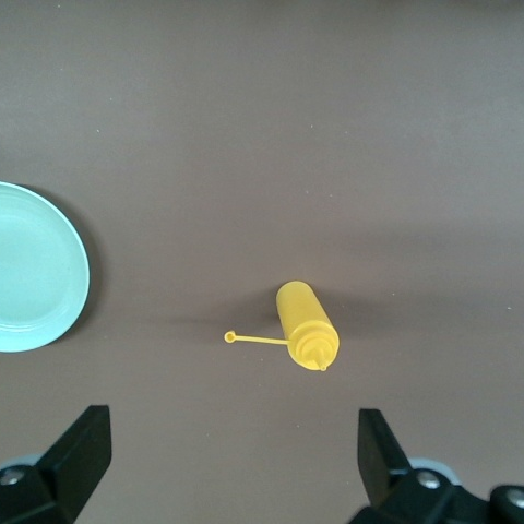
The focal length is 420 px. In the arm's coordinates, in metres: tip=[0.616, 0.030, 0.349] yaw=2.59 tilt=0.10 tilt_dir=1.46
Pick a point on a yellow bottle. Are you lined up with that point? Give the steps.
Yellow bottle: at (312, 341)
Spot straight below the gripper: (241, 254)
Gap right in the picture ≈ 0.062 m
Gap up in the picture ≈ -0.052 m
Picture right, in the arm's axes = (cos(yaw), sin(yaw)) = (cos(2.59), sin(2.59)) = (-0.852, 0.524)
Picture up, in the arm's axes = (-sin(yaw), cos(yaw)) = (-0.524, -0.852)
Move = gap right × picture right + gap up × picture up = 0.062 × (-0.852, 0.524) + (-0.052) × (-0.524, -0.852) = (-0.026, 0.077) m
New position = tip + move = (0.616, 0.030) + (-0.026, 0.077) = (0.590, 0.107) m
Distance to move = √((-0.026)² + 0.077²) = 0.081 m
Lined up (within 0.02 m)? 0.081 ≥ 0.02, so no
